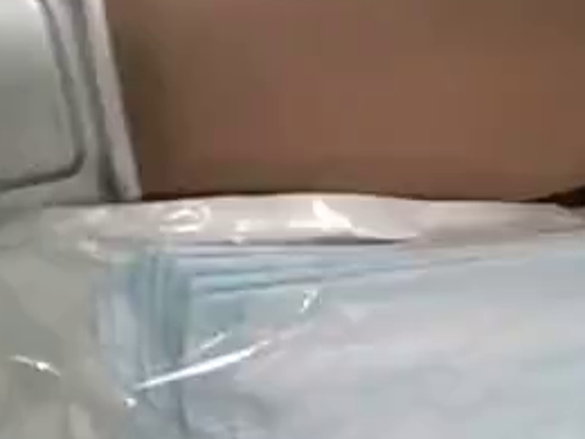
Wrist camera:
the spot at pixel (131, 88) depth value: 16.1 centimeters
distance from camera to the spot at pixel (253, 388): 16.3 centimeters
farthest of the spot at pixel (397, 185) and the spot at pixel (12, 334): The spot at pixel (397, 185)
